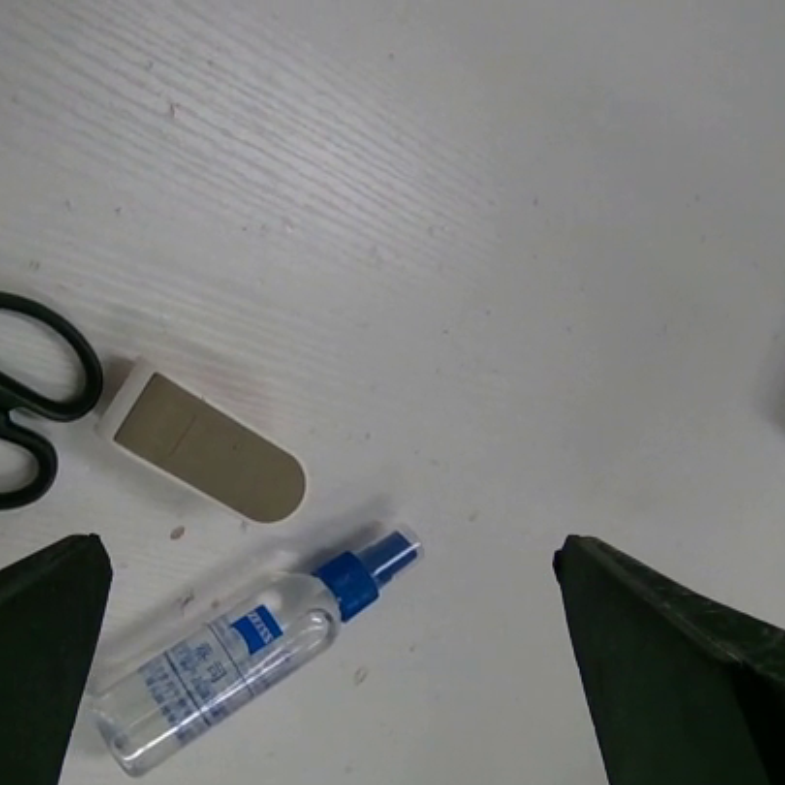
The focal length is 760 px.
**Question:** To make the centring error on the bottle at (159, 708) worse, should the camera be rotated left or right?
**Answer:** right

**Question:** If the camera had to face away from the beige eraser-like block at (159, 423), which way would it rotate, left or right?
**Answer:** right

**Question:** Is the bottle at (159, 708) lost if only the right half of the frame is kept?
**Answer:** yes

